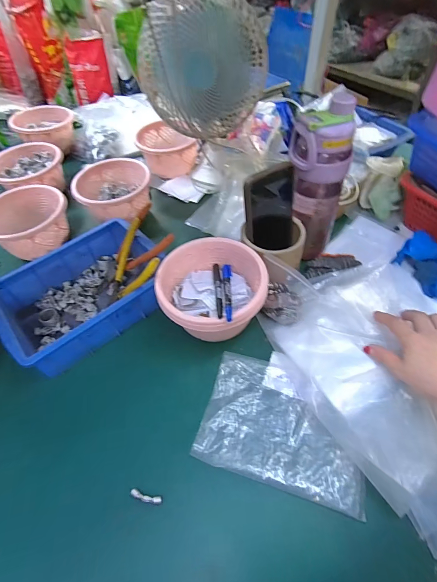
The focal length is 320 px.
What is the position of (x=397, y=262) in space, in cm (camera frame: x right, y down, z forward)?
(30.5, -4.9, 54.1)

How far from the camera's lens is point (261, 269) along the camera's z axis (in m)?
0.436

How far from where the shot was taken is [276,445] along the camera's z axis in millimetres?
385

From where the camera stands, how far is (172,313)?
1.333ft

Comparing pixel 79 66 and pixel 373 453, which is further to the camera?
pixel 79 66

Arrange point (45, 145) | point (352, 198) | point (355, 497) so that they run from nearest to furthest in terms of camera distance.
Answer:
point (355, 497) → point (352, 198) → point (45, 145)

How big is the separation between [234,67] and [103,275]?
1.400ft

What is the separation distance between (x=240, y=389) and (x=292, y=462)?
0.104 meters

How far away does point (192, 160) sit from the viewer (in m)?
0.726

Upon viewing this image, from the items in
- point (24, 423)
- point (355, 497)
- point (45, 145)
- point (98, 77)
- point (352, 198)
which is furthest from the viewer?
point (98, 77)

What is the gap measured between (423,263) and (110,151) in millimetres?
734

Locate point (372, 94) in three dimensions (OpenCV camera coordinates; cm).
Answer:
(92.7, -118.3, 191.4)

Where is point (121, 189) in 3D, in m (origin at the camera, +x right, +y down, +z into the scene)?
(-0.193, -0.204, 0.636)

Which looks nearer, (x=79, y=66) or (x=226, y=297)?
(x=226, y=297)

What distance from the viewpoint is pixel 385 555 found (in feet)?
1.039

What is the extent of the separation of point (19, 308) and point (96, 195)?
11.30 inches

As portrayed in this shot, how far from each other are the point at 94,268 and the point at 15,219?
0.203 meters

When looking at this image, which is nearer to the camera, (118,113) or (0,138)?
(118,113)

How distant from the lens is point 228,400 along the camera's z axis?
420mm

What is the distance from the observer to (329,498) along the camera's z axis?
1.133 ft

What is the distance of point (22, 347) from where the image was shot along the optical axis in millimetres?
417

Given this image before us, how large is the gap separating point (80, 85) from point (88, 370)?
2.259 meters

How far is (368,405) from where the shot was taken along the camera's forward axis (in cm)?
39.1
